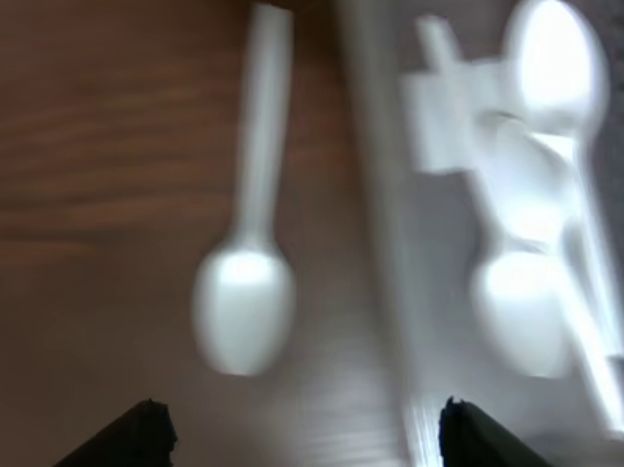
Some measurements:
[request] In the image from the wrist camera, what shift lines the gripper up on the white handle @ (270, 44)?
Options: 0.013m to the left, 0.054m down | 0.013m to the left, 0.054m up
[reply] 0.013m to the left, 0.054m up
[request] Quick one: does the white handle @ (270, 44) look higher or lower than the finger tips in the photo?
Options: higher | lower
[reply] higher
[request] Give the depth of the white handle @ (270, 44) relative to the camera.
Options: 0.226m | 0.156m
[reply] 0.226m
